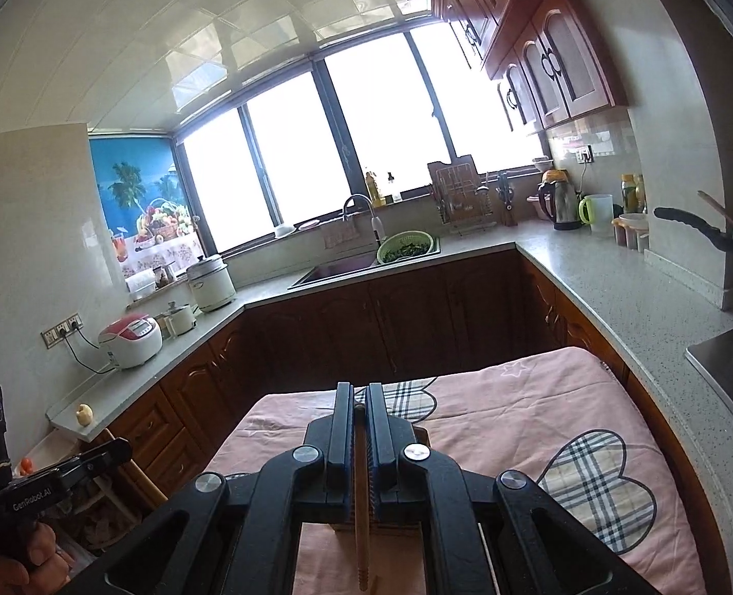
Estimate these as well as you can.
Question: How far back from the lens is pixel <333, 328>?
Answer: Maybe 172.4 centimeters.

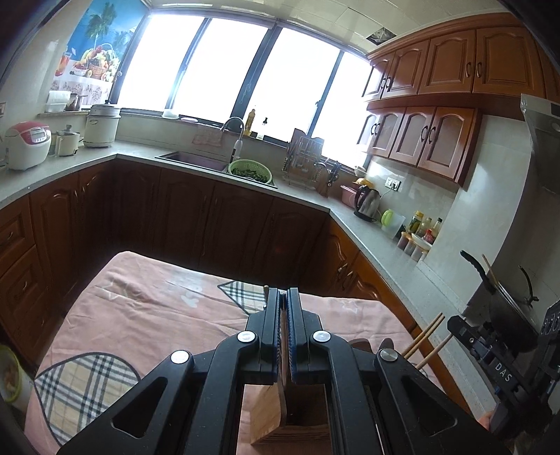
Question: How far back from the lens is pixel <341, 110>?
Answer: Maybe 199.6 centimeters.

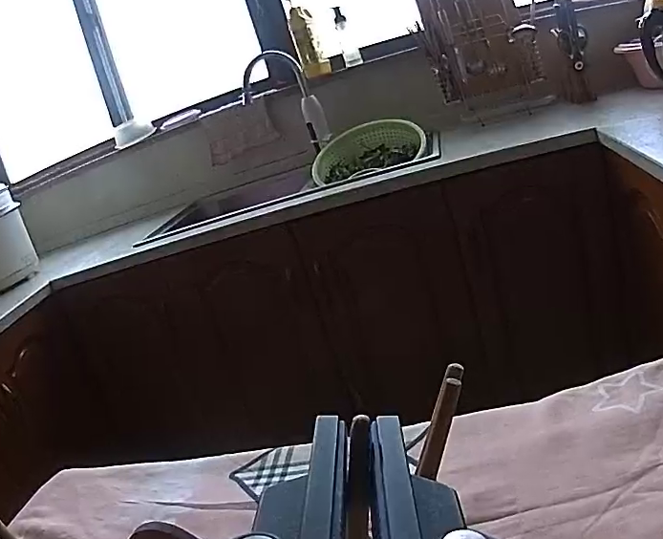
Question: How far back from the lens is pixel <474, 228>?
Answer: Maybe 139.1 centimeters.

